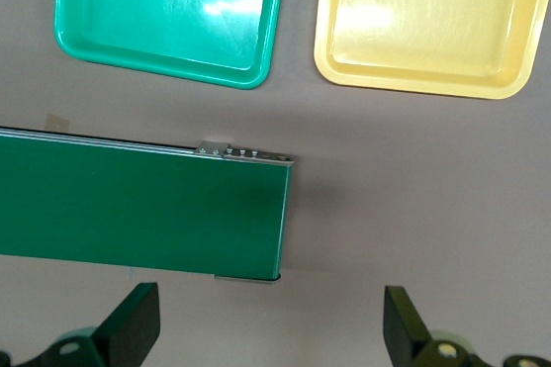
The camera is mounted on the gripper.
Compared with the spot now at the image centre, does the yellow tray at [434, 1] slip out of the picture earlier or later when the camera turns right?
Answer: Later
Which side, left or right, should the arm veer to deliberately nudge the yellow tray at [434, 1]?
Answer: Right
